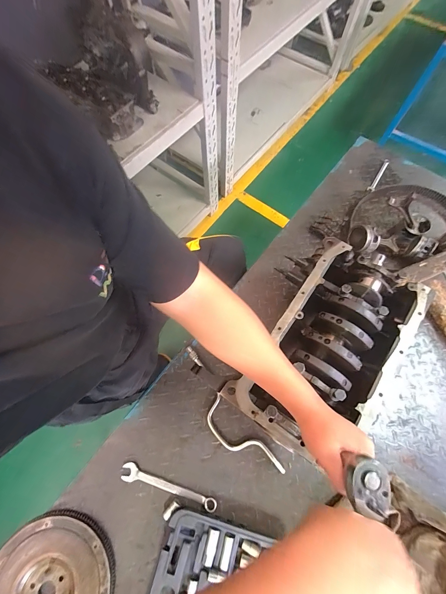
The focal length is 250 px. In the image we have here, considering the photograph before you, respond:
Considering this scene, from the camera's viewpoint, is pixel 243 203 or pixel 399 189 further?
pixel 243 203

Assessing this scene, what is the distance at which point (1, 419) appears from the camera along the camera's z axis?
221mm

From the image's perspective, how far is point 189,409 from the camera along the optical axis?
692 mm

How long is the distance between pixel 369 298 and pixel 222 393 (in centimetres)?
35.5

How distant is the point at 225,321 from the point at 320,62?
103.84 inches

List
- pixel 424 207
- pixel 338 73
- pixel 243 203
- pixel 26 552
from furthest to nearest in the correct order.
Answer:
pixel 338 73, pixel 243 203, pixel 424 207, pixel 26 552

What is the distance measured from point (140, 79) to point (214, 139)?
39.5 centimetres

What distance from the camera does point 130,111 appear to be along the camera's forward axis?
37.09 inches

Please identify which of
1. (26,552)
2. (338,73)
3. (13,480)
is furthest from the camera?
(338,73)

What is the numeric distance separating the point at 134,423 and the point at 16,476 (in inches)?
37.03

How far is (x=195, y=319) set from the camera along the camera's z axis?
35.7 cm

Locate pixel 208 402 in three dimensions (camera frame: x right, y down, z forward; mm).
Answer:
(-39, 289, 699)

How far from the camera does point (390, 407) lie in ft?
2.291

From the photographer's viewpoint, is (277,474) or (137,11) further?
(137,11)

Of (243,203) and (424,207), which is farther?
(243,203)

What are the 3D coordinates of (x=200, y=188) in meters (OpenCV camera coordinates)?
(-0.145, -0.712, 1.664)

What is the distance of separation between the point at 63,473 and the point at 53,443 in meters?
0.168

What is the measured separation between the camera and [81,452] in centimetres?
128.1

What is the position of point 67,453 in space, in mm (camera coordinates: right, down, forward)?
(-771, 776, 1265)

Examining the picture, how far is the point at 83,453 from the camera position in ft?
4.198

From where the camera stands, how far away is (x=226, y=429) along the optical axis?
2.218ft

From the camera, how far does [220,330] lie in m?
0.358

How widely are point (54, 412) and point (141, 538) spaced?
20.61 inches
